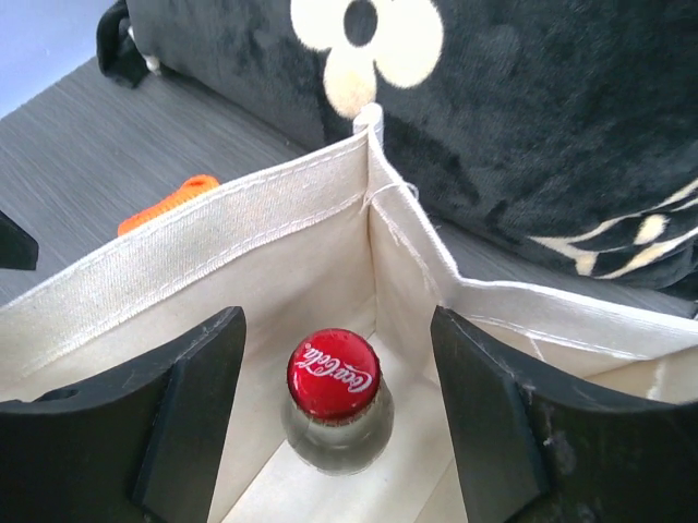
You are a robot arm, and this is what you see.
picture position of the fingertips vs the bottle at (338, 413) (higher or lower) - higher
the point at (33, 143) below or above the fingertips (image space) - above
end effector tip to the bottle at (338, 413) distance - 0.040 metres
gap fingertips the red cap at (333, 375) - 0.033 metres
